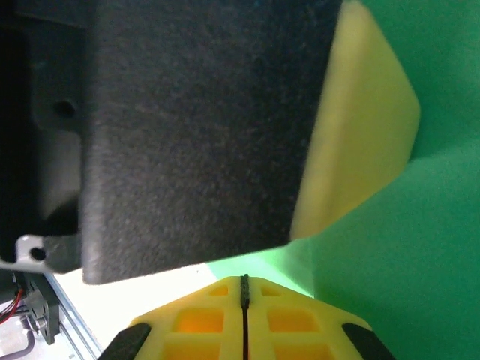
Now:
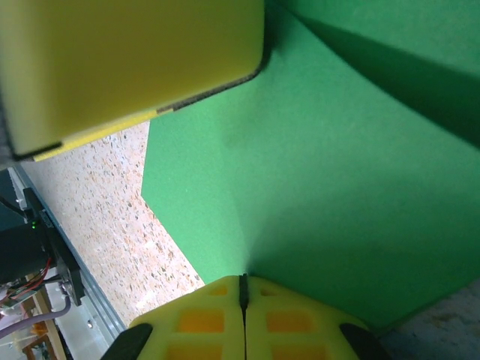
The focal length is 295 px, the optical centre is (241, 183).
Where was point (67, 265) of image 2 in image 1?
[45, 299]
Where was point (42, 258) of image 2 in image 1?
[11, 290]
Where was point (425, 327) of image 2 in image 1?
out of view
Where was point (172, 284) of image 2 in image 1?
hidden
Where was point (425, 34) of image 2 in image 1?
out of view
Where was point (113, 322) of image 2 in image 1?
out of view
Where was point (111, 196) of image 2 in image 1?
hidden
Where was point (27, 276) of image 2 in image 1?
out of view
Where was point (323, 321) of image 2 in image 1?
on the gripper
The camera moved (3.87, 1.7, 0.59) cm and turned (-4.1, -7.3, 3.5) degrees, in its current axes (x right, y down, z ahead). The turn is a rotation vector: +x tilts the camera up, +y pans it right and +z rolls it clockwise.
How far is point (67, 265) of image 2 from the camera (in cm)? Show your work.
In image 1: (45, 299)
Lens distortion: small
Corrected for the turn = (45, 299) rotated by (4.1, 7.3, -3.5) degrees = (105, 278)
Parallax in x = 105 − 67 = 38 px
Pixels from centre = 105 − 241 = -136 px
Depth = (focal length × move right − pixels from centre × move ahead) / parallax = (295 × 3.87 − (-136) × 0.59) / 38 = (1141.65 − (-80.24)) / 38 = 1221.89 / 38 = 32.2 cm
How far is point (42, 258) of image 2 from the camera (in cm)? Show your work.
In image 1: (11, 290)
Lens distortion: small
Corrected for the turn = (11, 290) rotated by (4.1, 7.3, -3.5) degrees = (76, 270)
Parallax in x = 76 − 42 = 34 px
Pixels from centre = 76 − 241 = -165 px
Depth = (focal length × move right − pixels from centre × move ahead) / parallax = (295 × 3.87 − (-165) × 0.59) / 34 = (1141.65 − (-97.35)) / 34 = 1239 / 34 = 36.4 cm
